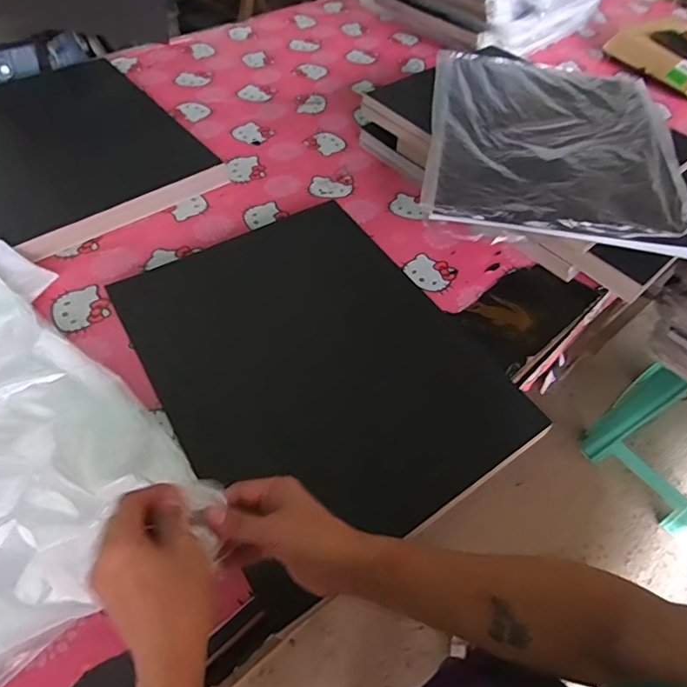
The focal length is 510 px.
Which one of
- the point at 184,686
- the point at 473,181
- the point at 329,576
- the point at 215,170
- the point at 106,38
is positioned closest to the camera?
the point at 184,686

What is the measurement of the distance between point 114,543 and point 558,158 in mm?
801

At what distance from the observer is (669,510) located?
1.506 m

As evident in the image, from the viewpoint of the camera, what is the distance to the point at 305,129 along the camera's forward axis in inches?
42.42

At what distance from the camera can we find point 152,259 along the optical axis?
0.831 m

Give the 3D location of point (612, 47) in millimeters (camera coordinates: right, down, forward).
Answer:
(728, -801, 1258)

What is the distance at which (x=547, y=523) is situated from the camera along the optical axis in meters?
1.497

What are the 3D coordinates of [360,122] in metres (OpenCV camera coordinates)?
(0.038, -0.492, 1.088)

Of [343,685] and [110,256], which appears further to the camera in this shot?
[343,685]

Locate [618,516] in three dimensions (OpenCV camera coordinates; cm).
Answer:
(84.3, 52.4, 153.3)

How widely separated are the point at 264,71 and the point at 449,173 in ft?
2.301

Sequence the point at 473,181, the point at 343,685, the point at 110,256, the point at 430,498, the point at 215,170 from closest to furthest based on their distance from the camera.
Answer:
the point at 430,498 < the point at 473,181 < the point at 110,256 < the point at 215,170 < the point at 343,685

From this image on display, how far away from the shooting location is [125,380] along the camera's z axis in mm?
678

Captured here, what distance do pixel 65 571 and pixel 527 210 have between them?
69.0cm

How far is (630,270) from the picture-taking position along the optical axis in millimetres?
714

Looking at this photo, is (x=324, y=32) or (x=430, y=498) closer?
(x=430, y=498)

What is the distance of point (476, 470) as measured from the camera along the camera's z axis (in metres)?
0.580

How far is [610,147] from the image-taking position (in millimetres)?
825

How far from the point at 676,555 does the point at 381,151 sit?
1.431 metres

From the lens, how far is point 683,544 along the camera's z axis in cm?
148.2

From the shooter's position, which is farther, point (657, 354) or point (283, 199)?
point (657, 354)

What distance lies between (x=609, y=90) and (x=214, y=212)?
822mm

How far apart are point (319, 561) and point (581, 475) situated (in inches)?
56.52
